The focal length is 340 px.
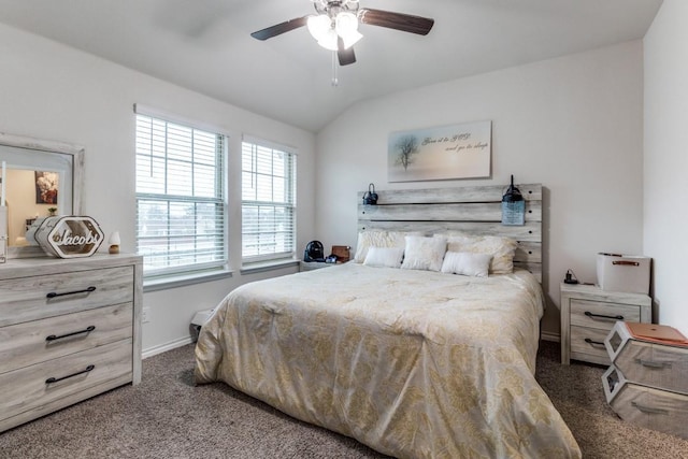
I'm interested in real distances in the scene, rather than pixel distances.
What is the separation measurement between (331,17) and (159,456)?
256 centimetres

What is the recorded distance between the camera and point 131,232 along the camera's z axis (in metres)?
2.79

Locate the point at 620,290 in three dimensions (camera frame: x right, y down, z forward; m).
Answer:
(2.15, 0.48, 2.61)

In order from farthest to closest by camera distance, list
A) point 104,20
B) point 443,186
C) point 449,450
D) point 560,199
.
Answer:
point 443,186, point 560,199, point 104,20, point 449,450

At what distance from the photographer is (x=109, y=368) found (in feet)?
7.28

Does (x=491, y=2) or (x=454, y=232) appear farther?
(x=454, y=232)

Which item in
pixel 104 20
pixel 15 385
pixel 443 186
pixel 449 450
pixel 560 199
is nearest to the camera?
pixel 449 450

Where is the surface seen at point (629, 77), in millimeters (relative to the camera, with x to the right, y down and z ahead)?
(2474, -1314, 2912)

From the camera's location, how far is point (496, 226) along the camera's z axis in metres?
3.42

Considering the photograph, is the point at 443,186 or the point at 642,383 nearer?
the point at 642,383

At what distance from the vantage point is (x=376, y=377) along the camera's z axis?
1.65 metres

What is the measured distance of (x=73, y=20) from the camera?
2260 mm

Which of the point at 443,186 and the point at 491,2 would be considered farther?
the point at 443,186

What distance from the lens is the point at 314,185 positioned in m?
4.76

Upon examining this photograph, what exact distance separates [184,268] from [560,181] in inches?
145

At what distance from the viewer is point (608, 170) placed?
9.82 ft

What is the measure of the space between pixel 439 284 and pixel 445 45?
2234 mm

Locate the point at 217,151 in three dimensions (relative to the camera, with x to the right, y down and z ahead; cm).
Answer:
(-132, -82, 350)

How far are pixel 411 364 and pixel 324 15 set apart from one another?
2.01 meters

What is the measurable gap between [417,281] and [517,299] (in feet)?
2.45

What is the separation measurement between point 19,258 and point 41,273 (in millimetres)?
460

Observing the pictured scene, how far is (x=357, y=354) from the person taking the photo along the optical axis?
171cm

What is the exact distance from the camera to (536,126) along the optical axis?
10.8ft
